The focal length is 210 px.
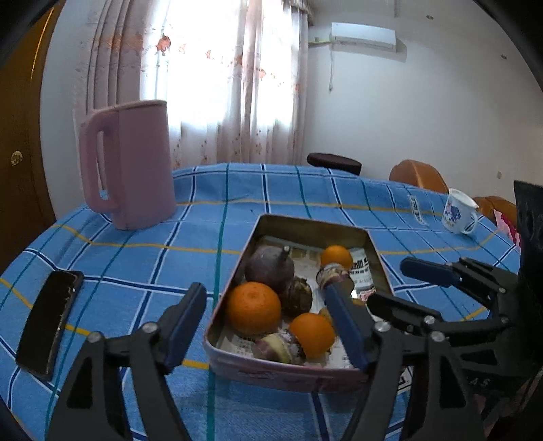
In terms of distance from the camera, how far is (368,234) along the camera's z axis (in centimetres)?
24.8

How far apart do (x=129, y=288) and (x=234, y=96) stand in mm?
1371

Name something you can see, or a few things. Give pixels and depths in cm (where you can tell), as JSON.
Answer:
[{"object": "pink kettle", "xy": [130, 163], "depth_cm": 26.3}, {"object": "black phone", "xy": [50, 322]}, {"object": "dark purple round fruit", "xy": [269, 267], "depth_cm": 19.1}, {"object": "pink metal tin", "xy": [288, 371], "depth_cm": 10.6}, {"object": "white mug", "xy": [458, 212]}]

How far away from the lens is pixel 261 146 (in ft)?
5.61

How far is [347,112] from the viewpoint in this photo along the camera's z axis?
2.10 m

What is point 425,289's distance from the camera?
0.22m

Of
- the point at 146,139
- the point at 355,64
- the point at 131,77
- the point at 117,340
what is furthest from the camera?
the point at 355,64

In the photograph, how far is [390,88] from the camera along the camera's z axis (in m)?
1.68

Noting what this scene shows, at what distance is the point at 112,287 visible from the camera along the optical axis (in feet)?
0.62

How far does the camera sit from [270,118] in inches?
69.01

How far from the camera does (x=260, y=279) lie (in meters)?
0.19

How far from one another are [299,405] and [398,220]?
0.42 m

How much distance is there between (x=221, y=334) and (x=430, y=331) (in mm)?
160

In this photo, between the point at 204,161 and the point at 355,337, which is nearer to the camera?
the point at 355,337

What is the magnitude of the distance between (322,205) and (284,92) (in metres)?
1.96

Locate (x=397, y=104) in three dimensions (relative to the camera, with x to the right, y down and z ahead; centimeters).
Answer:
(156.8, -151.5, 174.1)

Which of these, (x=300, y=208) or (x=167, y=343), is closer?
(x=167, y=343)

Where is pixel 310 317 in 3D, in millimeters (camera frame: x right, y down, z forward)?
(36, 69, 154)
